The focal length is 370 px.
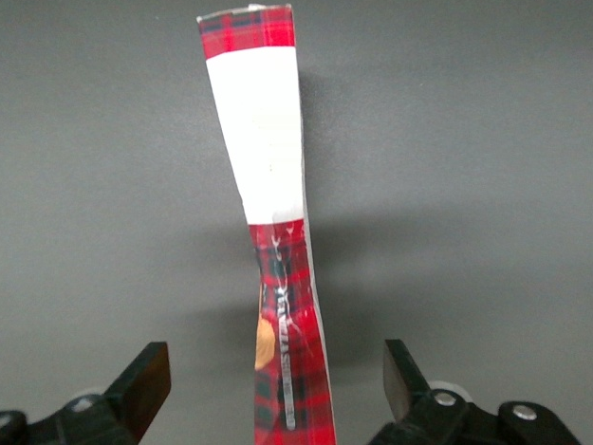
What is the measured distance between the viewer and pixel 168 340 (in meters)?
0.28

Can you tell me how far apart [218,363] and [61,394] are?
0.13m

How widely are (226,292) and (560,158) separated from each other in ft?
0.85

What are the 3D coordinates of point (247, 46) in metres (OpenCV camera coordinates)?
(-0.019, -0.069, 0.145)

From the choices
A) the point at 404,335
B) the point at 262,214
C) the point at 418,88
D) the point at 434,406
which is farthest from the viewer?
the point at 404,335

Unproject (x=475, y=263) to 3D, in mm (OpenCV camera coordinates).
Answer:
(132, 30, 268)

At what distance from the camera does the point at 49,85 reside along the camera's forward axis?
0.859ft

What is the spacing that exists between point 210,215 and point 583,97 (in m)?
0.28

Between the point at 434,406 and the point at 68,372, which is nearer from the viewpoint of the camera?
the point at 434,406

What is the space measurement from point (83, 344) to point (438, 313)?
27.3cm

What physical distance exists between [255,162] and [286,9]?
6.0 cm

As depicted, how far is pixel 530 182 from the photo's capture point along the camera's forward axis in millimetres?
261

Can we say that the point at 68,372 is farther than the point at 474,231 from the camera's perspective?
Yes

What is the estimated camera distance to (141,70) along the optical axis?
0.849ft

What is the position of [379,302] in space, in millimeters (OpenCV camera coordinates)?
(62, 60, 274)

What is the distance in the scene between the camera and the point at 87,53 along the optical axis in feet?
0.85

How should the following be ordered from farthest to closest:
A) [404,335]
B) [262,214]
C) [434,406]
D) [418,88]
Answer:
1. [404,335]
2. [418,88]
3. [262,214]
4. [434,406]

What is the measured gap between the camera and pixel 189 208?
10.59 inches

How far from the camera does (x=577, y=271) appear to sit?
267 mm

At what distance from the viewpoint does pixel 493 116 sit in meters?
0.26

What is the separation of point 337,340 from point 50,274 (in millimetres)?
222

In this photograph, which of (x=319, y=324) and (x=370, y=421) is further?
(x=370, y=421)

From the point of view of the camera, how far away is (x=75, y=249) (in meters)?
0.28
